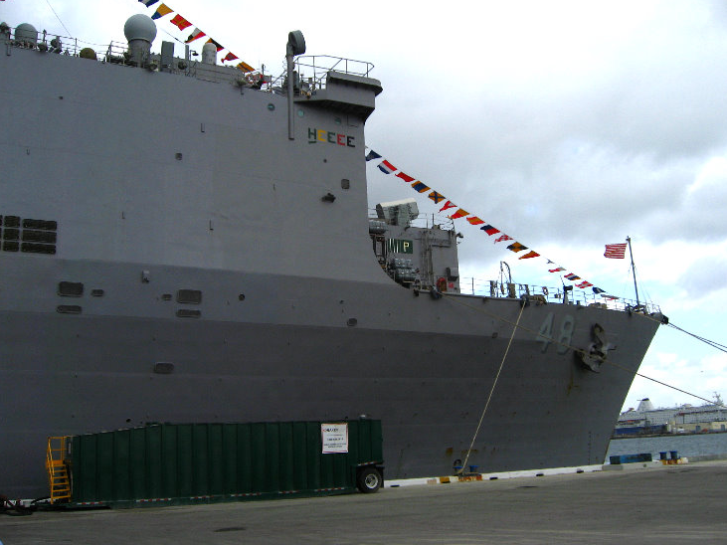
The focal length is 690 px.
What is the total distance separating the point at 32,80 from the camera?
1681cm

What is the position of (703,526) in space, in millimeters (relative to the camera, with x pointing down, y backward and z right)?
(3274, -8871, 4384)

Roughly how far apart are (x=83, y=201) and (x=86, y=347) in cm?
353

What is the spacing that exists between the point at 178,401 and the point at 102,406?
1.72 metres

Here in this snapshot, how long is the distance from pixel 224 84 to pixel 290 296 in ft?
20.3

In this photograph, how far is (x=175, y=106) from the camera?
18.1 meters

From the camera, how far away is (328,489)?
17.9 metres

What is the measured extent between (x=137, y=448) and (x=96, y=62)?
378 inches

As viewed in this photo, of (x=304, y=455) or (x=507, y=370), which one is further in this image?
(x=507, y=370)

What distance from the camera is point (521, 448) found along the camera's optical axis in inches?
857

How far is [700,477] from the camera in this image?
17.1 m

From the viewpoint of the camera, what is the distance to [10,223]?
15927 mm

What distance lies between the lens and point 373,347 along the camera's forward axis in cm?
1897

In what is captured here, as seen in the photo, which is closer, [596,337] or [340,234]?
[340,234]

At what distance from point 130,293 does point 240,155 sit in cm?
481

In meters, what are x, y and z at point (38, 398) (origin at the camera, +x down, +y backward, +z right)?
(2.82, -15.62, -7.30)

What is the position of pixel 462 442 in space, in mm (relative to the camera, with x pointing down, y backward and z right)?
(5049, -20567, 2965)

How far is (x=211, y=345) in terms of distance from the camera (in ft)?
56.2

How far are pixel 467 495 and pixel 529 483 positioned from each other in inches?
145

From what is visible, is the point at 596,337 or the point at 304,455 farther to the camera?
the point at 596,337

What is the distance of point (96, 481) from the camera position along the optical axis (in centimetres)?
1552
